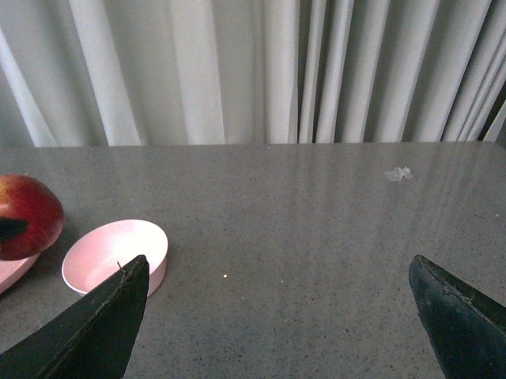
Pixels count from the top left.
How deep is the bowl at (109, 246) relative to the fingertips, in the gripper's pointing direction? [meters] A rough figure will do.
about 0.24 meters

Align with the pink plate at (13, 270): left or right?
left

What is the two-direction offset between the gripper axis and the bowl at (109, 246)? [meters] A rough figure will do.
left 0.20 meters; down 0.20 meters

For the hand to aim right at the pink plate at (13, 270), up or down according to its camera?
down

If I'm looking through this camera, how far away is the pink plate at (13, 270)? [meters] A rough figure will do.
about 0.37 meters

